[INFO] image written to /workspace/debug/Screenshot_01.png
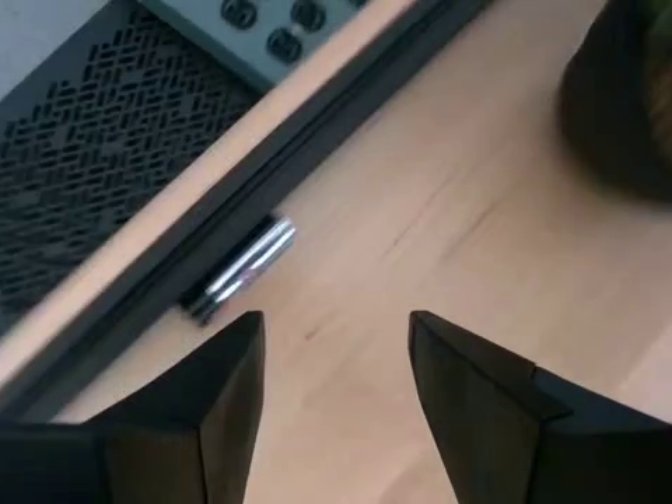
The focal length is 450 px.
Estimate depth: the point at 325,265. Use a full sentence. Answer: Seen from the camera, the point at 325,265 lies at a depth of 17.8 cm.
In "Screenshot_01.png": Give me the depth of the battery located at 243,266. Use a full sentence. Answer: The picture puts the battery located at 243,266 at a depth of 16.5 cm.
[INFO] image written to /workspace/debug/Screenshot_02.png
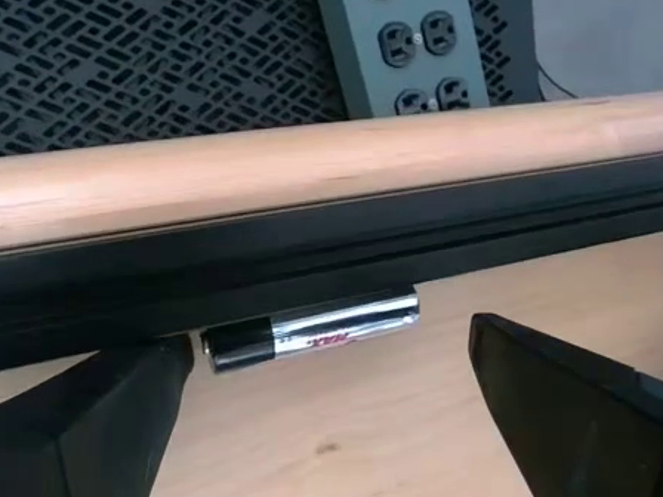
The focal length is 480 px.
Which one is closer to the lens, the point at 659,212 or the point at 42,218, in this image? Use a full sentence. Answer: Looking at the point at 659,212 and the point at 42,218, the camera sits closer to the point at 42,218.
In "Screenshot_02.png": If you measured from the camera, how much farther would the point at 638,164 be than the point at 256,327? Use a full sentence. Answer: From the camera, the point at 638,164 is more distant than the point at 256,327 by 2.1 cm.
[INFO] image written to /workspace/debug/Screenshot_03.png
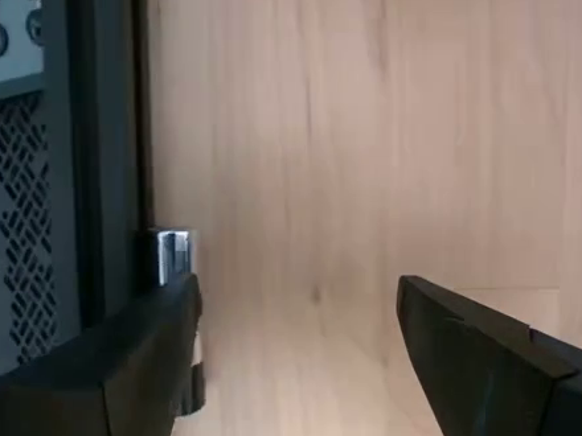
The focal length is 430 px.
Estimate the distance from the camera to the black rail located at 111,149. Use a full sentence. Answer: The black rail located at 111,149 is at a depth of 9.9 cm.
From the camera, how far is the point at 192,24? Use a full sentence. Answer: The z-distance from the camera to the point at 192,24 is 11.3 cm.
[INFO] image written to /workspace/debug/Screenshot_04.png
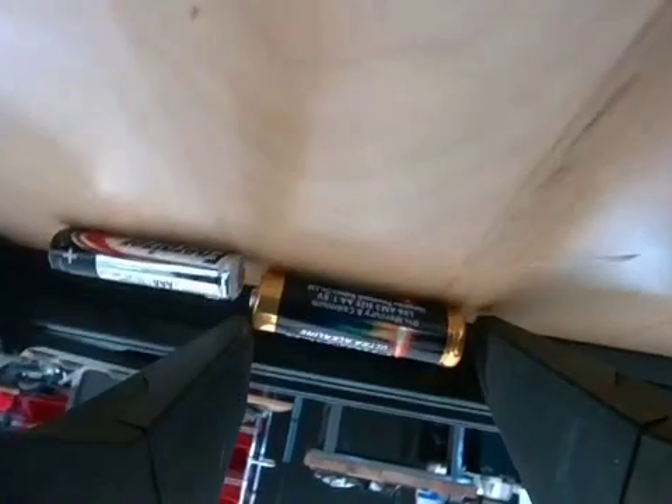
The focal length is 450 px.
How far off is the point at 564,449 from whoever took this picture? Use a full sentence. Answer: Measured from the camera, the point at 564,449 is 7.6 cm away.
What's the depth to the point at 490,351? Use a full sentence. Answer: The distance between the lens and the point at 490,351 is 10.3 cm.
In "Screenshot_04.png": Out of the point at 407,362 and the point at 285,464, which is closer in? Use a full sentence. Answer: From the camera's viewpoint, the closer of the point at 407,362 and the point at 285,464 is the point at 407,362.
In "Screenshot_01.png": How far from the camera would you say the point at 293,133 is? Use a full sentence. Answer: The point at 293,133 sits 16.3 cm from the camera.
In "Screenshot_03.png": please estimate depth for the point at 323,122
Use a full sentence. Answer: The picture puts the point at 323,122 at a depth of 11.6 cm.
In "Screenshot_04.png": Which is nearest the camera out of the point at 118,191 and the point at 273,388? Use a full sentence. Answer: Between the point at 118,191 and the point at 273,388, the one more in the foreground is the point at 118,191.
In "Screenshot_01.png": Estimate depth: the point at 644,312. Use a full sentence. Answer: The point at 644,312 lies at roughly 21.0 cm from the camera.
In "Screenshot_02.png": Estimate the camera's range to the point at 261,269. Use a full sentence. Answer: From the lens, the point at 261,269 is about 9.3 cm away.
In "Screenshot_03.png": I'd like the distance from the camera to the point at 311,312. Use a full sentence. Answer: Along the camera's viewing axis, the point at 311,312 is 12.0 cm out.
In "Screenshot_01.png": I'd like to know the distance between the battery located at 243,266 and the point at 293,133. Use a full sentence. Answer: The segment joining the battery located at 243,266 and the point at 293,133 has a length of 5.1 cm.
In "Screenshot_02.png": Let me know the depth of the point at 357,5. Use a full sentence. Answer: Seen from the camera, the point at 357,5 lies at a depth of 13.2 cm.
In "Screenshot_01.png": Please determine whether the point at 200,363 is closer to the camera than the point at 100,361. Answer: Yes
